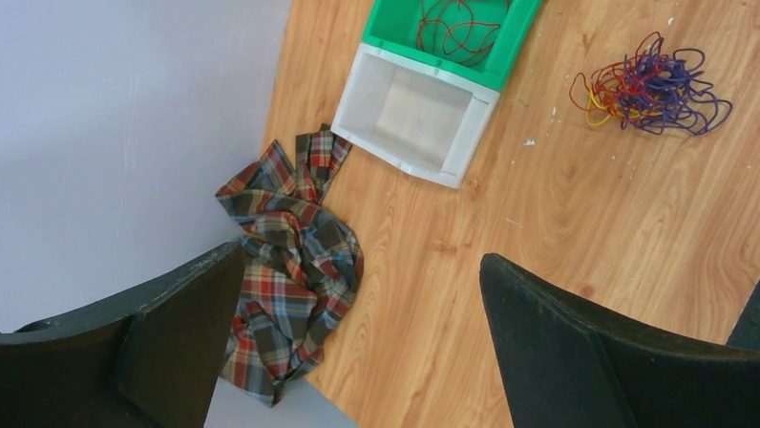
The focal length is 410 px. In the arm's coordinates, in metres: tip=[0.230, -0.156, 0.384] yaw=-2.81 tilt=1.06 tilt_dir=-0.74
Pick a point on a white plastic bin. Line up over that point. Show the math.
White plastic bin: at (412, 115)
Spot straight below the gripper: (594, 225)
Error right in the picture ~ -0.223 m
Error up in the picture ~ 0.141 m
Picture right, in the arm's axes = (cos(yaw), sin(yaw)) = (cos(-2.81), sin(-2.81)) = (-0.946, -0.326)
Picture up, in the arm's axes = (-sin(yaw), cos(yaw)) = (0.326, -0.946)
Move = error right * picture right + error up * picture up = -0.223 * (-0.946, -0.326) + 0.141 * (0.326, -0.946) = (0.257, -0.061) m
New position = tip + move = (0.230, -0.156) + (0.257, -0.061) = (0.487, -0.217) m
Length of the move = sqrt(0.257**2 + (-0.061)**2) = 0.264 m
Lined up already (within 0.02 m)? 0.264 >= 0.02, so no
